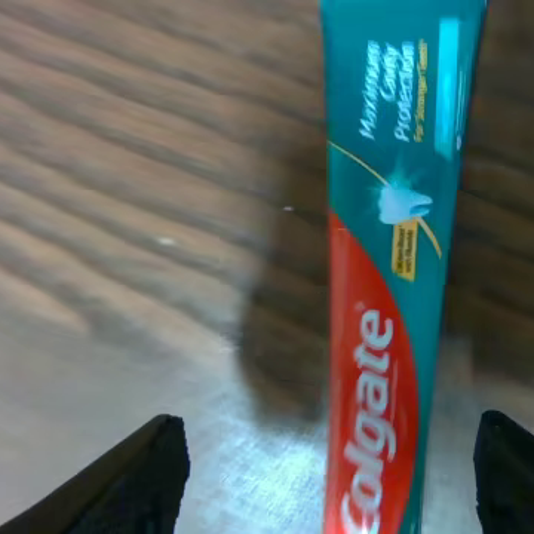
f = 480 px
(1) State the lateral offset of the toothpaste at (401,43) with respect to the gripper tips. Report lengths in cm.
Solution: 1.7cm to the right
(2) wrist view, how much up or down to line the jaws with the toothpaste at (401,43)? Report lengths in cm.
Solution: 7.0cm up
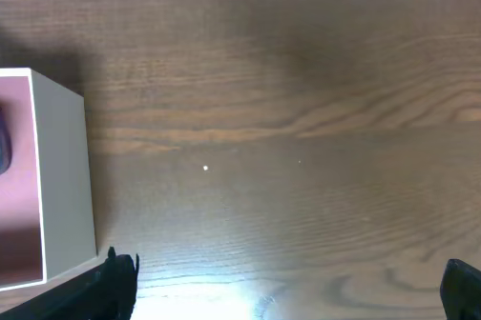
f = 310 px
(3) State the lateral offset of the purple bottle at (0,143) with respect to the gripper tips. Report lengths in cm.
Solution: 31.4cm to the left
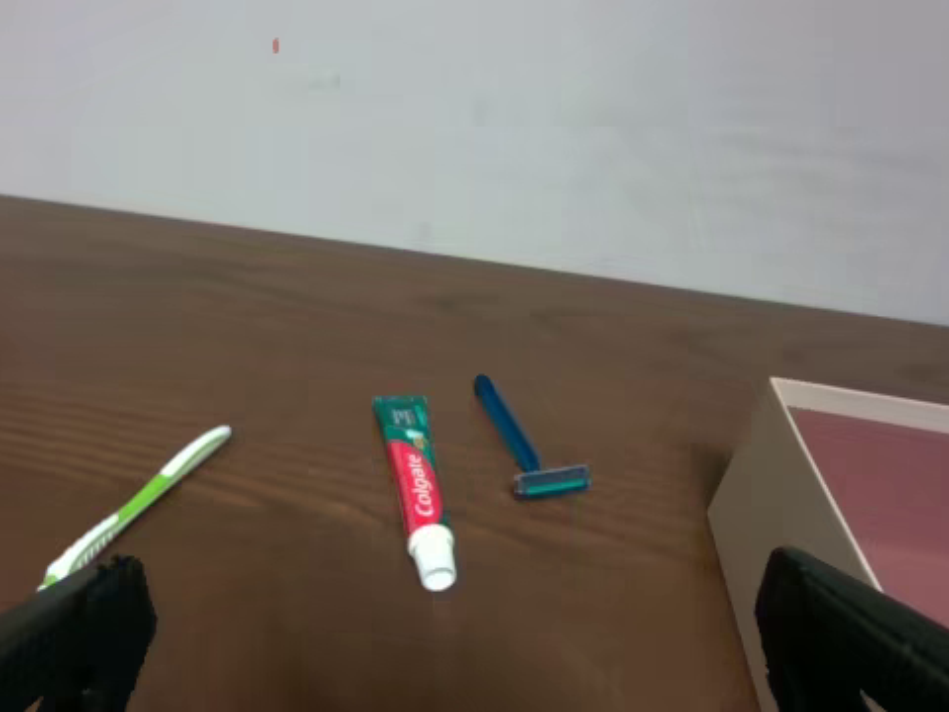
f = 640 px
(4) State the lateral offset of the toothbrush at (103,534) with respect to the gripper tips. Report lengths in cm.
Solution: 15.5cm to the left
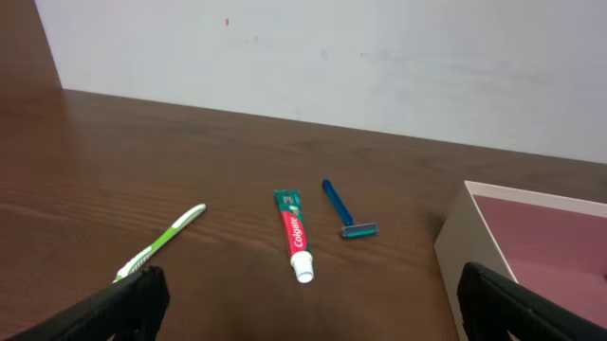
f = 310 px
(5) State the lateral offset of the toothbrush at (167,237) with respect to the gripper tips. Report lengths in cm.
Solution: 14.4cm to the left
